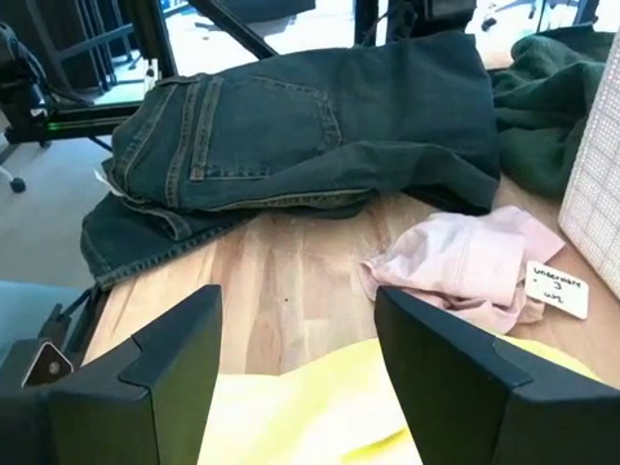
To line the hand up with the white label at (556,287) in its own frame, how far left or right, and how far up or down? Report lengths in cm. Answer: right 22.0 centimeters; down 10.0 centimeters
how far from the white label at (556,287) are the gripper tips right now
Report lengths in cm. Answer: 31.3 centimeters
